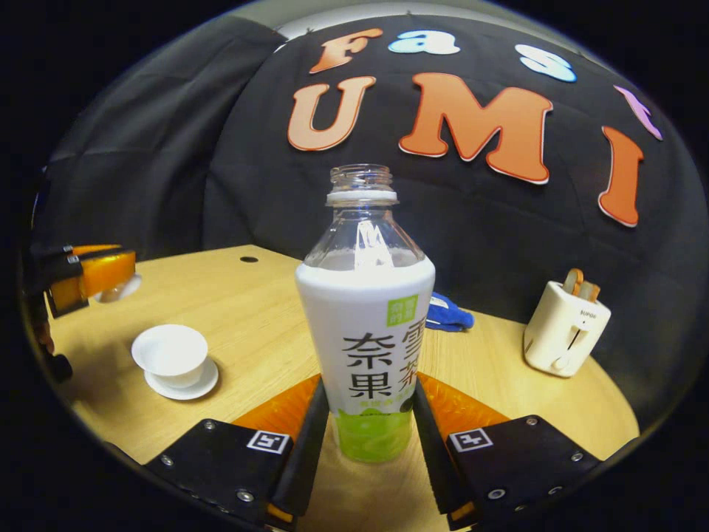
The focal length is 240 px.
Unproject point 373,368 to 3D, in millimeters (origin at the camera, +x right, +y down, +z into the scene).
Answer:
(8, 50, 91)

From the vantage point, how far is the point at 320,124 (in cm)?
50.1

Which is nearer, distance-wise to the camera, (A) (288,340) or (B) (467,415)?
(B) (467,415)

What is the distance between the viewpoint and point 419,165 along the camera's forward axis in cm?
44.0

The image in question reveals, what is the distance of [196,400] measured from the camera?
0.169 m

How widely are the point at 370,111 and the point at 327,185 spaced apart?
0.237 m

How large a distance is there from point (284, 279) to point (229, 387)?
340 mm

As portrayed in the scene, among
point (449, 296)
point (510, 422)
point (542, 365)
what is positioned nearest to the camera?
point (510, 422)

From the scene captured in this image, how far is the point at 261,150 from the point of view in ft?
1.842

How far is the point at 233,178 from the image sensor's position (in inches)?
23.84

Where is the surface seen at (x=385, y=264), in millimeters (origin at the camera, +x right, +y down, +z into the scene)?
(11, -1, 84)

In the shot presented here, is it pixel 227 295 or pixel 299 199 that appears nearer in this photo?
pixel 227 295

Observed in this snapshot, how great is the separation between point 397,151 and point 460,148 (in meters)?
0.137

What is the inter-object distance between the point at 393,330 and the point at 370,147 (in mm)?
510

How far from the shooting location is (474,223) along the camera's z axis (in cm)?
42.8

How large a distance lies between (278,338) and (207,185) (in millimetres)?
661

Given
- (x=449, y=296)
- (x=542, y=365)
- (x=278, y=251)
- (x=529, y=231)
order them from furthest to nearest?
(x=278, y=251), (x=449, y=296), (x=529, y=231), (x=542, y=365)

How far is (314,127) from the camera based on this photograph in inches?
20.00

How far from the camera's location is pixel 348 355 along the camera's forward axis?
0.296 ft

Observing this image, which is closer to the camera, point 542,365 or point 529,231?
point 542,365

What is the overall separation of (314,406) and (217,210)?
76.3 cm

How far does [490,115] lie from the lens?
33.5 cm

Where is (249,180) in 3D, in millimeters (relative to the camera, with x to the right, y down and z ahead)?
(-315, -288, 603)
